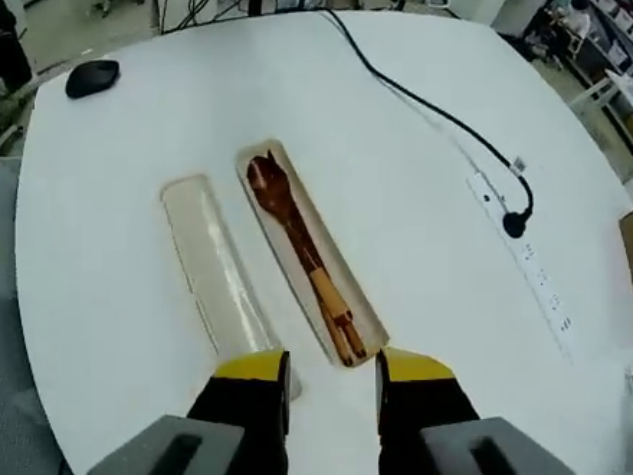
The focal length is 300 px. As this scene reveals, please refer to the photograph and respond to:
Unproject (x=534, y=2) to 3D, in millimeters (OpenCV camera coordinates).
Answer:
(2852, -3018, 2264)

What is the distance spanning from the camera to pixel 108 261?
10.03 inches

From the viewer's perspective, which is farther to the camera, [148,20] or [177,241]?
[148,20]

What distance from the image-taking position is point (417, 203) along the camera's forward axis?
343mm

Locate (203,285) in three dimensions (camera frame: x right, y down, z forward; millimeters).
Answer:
(-104, 45, 266)

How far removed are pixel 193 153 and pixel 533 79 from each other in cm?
85.5

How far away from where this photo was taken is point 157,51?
0.383 m

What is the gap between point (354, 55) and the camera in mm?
447

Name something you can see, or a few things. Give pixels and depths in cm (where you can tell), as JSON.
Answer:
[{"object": "black mouse", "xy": [91, 78], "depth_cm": 31.3}, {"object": "black cable", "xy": [419, 102]}, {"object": "round white table", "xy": [426, 210], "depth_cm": 34.1}, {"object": "open beige cutlery case", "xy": [314, 254], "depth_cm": 27.9}, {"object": "power strip", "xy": [527, 256], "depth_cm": 34.4}]

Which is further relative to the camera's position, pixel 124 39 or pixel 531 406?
pixel 124 39

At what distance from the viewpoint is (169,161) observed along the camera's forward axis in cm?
30.9

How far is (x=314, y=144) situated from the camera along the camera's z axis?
351 mm

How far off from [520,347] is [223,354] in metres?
0.329

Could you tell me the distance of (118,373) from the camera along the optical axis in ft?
0.710

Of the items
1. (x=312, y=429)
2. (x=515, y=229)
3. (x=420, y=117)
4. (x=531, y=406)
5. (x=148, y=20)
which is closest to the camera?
(x=312, y=429)

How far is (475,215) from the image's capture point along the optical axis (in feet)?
1.159

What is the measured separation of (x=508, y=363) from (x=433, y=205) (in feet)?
0.706

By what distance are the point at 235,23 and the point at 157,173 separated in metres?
0.346
